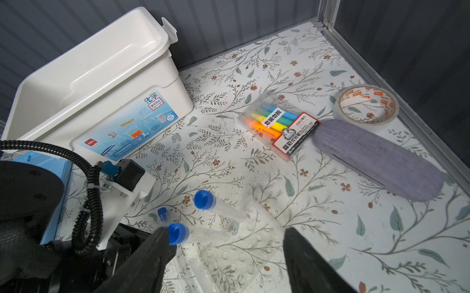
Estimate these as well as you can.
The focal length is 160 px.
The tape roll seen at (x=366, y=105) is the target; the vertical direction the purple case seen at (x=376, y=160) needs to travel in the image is up.
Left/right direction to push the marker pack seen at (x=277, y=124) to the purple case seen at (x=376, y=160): right.
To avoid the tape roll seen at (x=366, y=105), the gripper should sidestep left.
